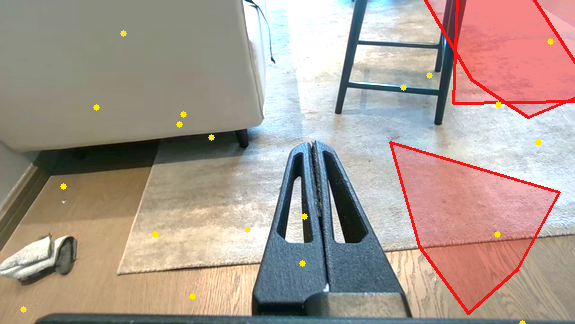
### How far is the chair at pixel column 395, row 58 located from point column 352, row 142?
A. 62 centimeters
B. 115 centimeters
A

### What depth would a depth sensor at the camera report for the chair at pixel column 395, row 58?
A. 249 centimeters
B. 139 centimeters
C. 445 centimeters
B

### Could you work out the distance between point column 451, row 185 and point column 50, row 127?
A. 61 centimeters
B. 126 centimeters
B

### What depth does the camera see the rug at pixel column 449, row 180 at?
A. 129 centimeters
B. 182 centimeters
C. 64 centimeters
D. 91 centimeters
D

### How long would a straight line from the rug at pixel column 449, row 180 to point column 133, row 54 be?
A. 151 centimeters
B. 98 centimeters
B

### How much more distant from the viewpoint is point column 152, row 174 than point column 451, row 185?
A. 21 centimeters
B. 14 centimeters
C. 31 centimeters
B

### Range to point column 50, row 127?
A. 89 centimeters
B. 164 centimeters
A

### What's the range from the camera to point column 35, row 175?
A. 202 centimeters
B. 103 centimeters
B

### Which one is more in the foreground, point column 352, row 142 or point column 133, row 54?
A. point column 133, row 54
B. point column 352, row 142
A

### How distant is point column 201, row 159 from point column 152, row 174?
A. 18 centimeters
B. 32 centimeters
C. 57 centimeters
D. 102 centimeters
A

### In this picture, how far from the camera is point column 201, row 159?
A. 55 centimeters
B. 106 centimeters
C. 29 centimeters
B

